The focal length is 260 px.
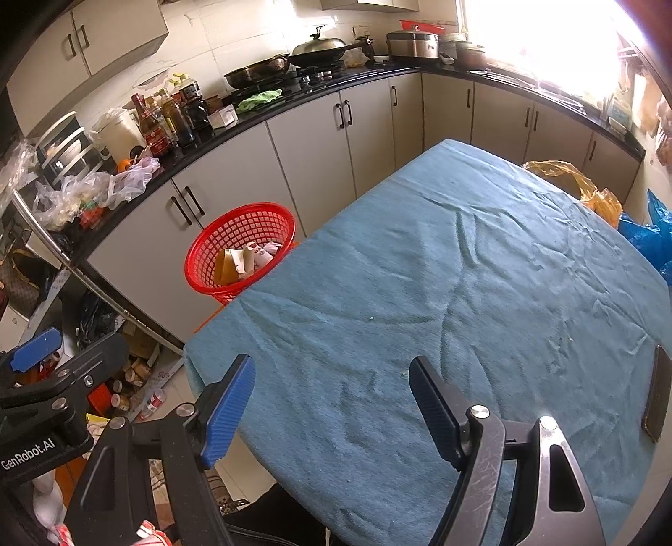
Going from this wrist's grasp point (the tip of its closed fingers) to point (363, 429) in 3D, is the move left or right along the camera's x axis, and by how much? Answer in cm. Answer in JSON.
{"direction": "right", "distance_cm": 3.0}

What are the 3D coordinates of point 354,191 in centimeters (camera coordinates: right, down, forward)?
(12.7, -54.4, 134.1)

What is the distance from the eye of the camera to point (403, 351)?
0.263m

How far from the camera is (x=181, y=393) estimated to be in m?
1.024

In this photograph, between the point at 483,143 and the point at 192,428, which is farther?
the point at 483,143

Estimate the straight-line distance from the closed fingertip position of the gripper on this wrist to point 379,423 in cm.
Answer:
14.1

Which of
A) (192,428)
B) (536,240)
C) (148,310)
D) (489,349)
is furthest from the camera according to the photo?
(148,310)

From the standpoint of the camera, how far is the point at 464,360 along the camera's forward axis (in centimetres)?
24.3

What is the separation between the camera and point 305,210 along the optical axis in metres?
1.165

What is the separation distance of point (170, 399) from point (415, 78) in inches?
87.52

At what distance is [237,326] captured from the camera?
1.026 feet

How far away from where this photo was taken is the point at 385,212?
385 millimetres

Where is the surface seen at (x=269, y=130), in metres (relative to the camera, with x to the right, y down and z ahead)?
(-0.226, -0.585, 0.795)

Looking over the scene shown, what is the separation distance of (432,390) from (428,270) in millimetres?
249

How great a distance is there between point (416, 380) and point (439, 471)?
16.9cm

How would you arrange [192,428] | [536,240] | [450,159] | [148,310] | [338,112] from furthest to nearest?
[338,112] → [148,310] → [450,159] → [536,240] → [192,428]

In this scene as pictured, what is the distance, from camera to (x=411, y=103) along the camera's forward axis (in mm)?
1215

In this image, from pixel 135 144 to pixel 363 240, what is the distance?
94.7 centimetres

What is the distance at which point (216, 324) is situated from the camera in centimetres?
32.0

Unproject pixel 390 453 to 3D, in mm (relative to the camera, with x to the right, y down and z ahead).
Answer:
(57, 154, 206)

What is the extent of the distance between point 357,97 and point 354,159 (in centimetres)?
33.3

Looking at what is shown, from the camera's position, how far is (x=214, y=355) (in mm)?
294

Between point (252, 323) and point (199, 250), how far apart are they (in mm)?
223

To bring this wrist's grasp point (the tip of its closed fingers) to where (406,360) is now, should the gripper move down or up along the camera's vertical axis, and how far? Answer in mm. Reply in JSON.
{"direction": "down", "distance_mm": 37}

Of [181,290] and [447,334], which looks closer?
[447,334]

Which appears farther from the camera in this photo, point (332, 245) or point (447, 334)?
point (332, 245)

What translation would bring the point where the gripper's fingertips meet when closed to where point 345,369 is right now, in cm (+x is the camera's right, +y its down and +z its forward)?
(1.4, 4.6, 13.3)
